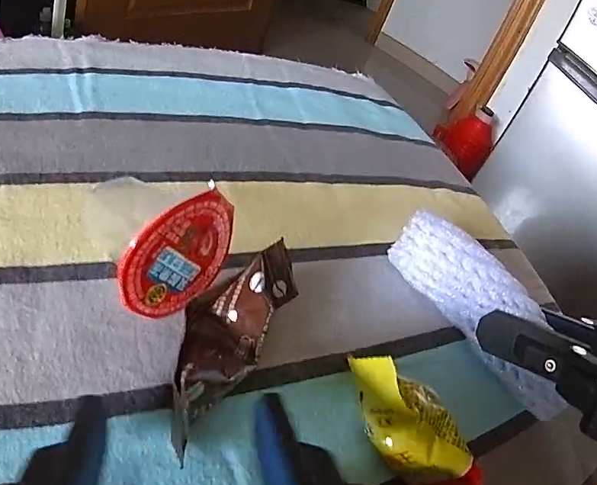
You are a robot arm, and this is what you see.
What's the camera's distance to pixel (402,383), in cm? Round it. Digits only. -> 14
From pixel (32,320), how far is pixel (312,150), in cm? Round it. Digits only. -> 19
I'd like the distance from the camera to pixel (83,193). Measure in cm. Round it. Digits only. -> 18
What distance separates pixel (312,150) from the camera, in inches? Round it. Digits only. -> 11
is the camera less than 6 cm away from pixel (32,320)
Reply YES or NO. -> NO.
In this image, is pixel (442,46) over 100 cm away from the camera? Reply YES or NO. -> YES.
